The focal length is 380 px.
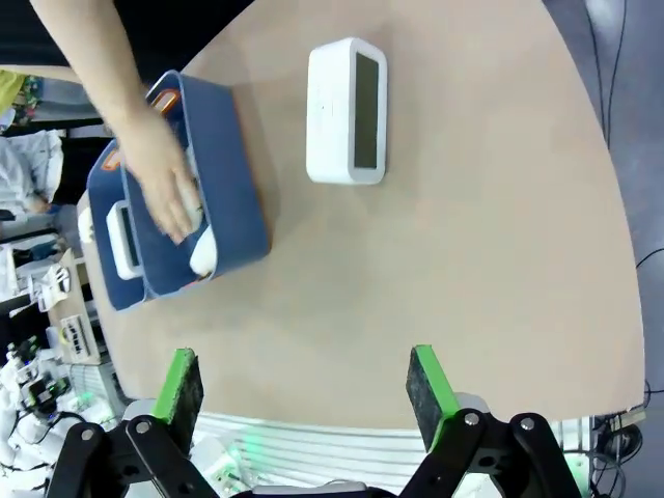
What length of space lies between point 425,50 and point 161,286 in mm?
479

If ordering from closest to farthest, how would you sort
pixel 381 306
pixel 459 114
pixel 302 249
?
pixel 459 114
pixel 381 306
pixel 302 249

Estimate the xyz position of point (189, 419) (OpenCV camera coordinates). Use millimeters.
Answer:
(-49, 56, 114)

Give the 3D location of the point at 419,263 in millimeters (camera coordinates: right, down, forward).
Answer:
(88, 7, 373)

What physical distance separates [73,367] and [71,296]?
2.326 ft

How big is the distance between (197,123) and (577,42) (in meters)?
1.286

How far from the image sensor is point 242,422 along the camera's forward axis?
2.831 ft

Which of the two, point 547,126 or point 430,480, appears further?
point 547,126

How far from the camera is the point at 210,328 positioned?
60.5 cm

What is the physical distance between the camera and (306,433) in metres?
0.730

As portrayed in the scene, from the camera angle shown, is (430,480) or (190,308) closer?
(430,480)

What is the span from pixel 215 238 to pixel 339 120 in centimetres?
19.0

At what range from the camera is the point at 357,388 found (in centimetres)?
44.3

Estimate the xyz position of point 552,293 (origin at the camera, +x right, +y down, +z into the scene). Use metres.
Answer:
(0.199, 0.034, 0.300)

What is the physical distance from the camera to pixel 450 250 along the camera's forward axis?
1.154ft

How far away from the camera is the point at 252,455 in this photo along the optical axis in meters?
0.869

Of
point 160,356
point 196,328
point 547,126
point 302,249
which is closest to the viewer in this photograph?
point 547,126

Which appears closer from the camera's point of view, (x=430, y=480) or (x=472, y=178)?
(x=430, y=480)

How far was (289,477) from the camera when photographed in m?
0.796

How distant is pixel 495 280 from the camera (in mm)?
331

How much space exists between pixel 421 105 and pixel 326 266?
0.211 meters

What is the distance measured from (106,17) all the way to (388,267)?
449 millimetres

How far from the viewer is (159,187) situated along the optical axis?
437 mm
